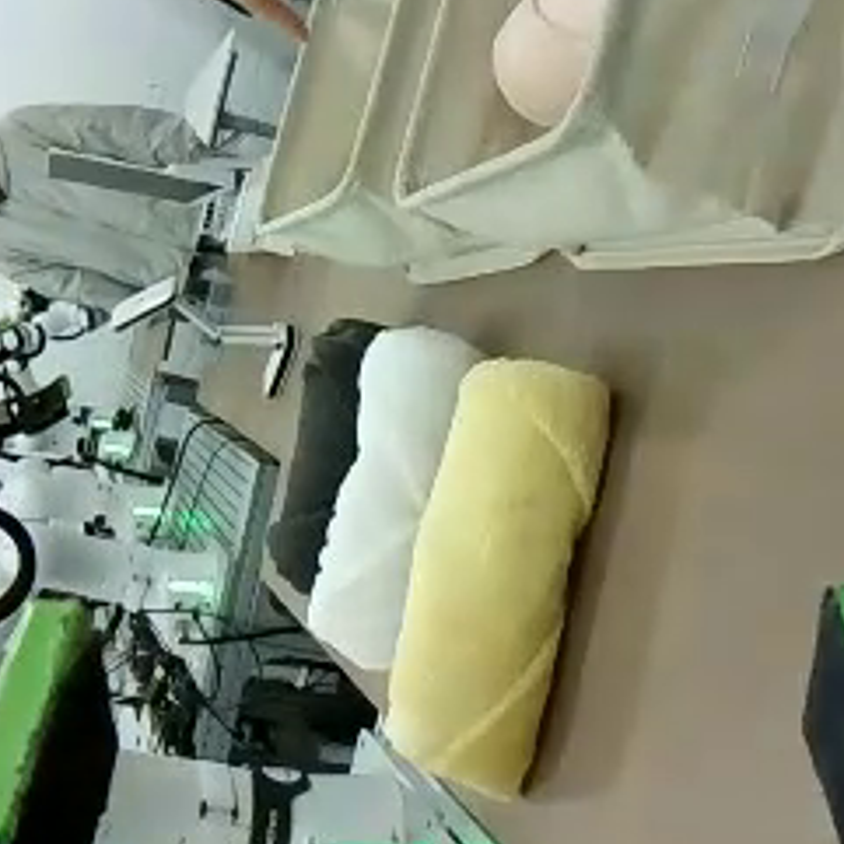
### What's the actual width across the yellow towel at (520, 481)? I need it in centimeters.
Around 7.9 cm

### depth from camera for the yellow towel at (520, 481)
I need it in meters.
Around 0.611 m

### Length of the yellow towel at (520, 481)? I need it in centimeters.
Around 21.1 cm

